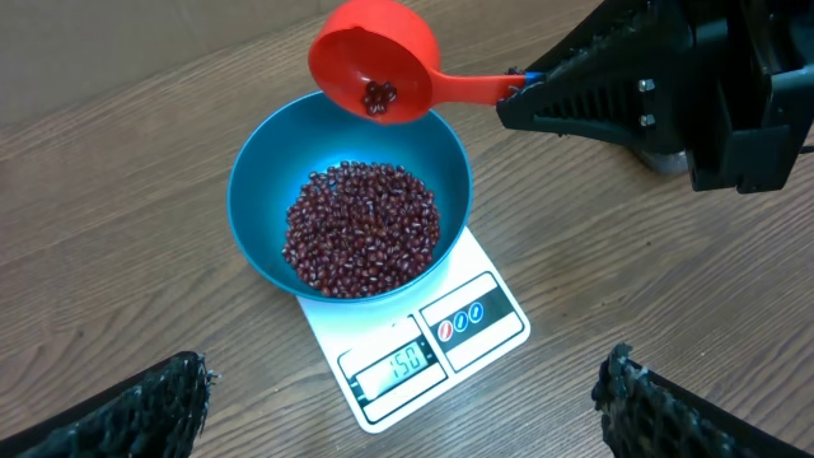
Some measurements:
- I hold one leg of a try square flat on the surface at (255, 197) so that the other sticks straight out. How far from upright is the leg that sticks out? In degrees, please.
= 76
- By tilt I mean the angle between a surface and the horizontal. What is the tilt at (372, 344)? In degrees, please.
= 7
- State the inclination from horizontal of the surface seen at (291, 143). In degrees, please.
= 76
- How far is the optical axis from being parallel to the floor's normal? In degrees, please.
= 24
